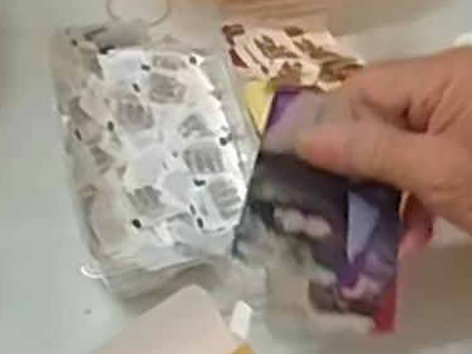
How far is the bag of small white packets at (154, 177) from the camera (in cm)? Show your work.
Edges: (133, 22), (133, 298)
Physical size: about 15.9 cm
Size in pixels = 298 - 22 = 276 px
Focal length: about 920 px
Depth = focal length * physical size / size in pixels = 920 * 15.9 / 276 = 53.0 cm
